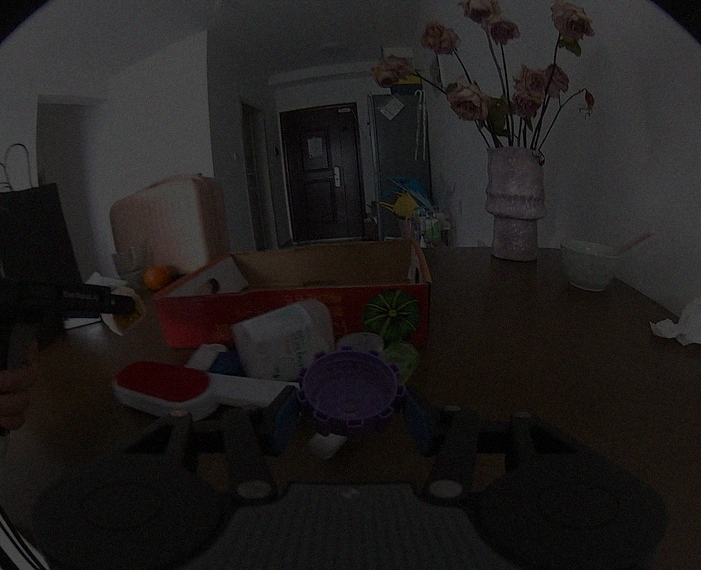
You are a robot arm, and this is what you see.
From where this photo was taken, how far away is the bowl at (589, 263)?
411 millimeters.
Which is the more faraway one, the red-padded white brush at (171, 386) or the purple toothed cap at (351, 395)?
The red-padded white brush.
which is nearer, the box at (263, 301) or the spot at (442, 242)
The box at (263, 301).
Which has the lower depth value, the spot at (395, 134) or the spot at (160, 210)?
The spot at (160, 210).
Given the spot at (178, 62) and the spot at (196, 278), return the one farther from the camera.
The spot at (178, 62).
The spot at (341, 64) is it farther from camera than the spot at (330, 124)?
No.
